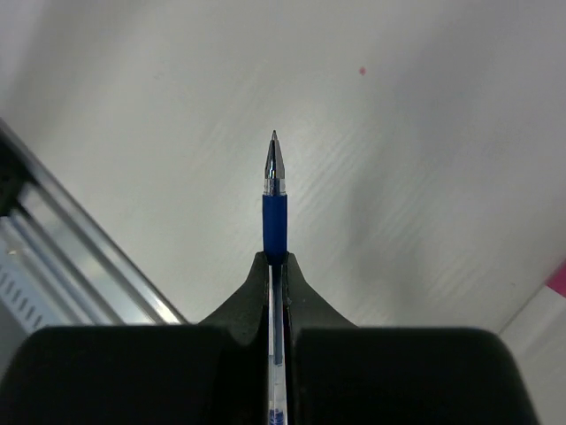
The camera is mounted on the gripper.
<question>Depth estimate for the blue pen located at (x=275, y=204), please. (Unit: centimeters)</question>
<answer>14.0</answer>
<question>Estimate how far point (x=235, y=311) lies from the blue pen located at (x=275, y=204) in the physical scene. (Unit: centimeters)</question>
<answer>6.1</answer>
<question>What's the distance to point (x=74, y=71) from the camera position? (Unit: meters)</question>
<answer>0.278</answer>
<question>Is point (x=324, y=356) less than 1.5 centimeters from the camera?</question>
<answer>no</answer>
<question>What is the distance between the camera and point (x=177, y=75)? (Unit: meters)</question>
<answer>0.244</answer>
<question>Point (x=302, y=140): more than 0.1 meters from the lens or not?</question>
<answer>yes</answer>
